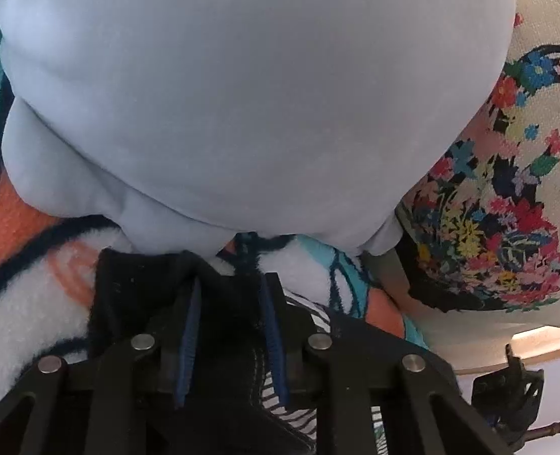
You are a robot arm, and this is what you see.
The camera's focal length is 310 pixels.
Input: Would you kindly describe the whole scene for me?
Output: A large, pale pillow takes up the top of the view, with a cushion covered in a colourful floral pattern to its right. Beneath them is a patterned cover in white, orange, teal and dark tones. Dark cloth and some striped material lie near the gripper at the bottom.
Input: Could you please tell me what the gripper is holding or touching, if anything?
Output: The gripper's fingers appear to be touching a piece of black fabric.
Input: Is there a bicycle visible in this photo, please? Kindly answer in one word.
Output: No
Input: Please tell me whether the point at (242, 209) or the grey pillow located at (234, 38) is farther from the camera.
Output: the point at (242, 209)
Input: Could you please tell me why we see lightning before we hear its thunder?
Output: Light travels through air much faster than sound does.
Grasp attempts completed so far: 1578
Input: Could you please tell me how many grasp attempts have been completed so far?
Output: 1578 grasp attempts
